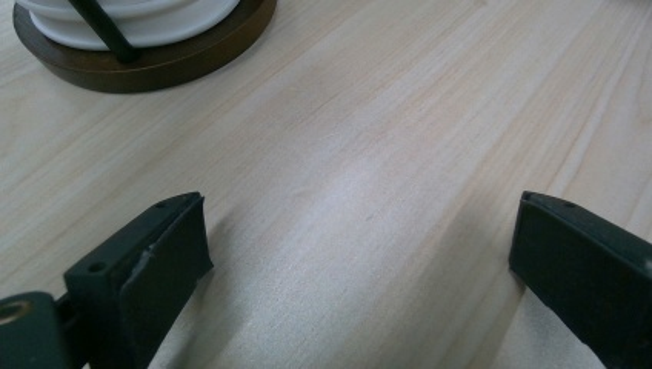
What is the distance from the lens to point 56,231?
0.357 feet

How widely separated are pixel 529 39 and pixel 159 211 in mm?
165

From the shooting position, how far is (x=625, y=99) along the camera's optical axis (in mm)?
133

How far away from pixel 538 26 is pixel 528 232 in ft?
0.398

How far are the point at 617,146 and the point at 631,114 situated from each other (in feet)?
0.062

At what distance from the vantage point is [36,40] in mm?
132

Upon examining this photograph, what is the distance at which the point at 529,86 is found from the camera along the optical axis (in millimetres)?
136

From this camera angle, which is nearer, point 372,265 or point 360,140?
point 372,265

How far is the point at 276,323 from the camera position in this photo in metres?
0.096

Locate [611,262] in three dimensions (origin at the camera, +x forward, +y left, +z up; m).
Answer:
(0.061, -0.053, -0.014)

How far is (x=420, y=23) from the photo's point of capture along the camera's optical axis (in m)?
0.153

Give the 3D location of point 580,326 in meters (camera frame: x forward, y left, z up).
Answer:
(0.069, -0.053, -0.029)

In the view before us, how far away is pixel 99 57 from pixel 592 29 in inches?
8.34

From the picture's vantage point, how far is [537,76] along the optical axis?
138 millimetres

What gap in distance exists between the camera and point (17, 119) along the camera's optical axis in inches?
5.05

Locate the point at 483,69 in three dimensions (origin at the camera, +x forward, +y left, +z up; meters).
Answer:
(0.140, -0.066, 0.048)

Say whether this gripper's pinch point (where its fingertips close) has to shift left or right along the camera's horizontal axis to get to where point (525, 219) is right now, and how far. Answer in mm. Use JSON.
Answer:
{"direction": "right", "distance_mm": 39}

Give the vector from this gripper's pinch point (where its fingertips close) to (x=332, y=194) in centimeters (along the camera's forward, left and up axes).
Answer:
(0.1, 0.7, 0.4)

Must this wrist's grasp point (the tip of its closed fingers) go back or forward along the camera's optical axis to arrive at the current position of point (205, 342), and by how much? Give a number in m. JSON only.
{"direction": "back", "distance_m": 0.019}

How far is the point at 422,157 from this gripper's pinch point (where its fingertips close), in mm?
31

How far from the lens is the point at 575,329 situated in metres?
0.070

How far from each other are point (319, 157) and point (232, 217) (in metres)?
0.037

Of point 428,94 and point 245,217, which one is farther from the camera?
point 428,94

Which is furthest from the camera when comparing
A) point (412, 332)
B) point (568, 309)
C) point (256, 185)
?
point (256, 185)

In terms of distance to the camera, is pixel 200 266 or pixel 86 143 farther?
pixel 86 143

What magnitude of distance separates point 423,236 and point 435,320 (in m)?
0.025

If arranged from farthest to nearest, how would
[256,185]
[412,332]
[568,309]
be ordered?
[256,185] > [412,332] > [568,309]
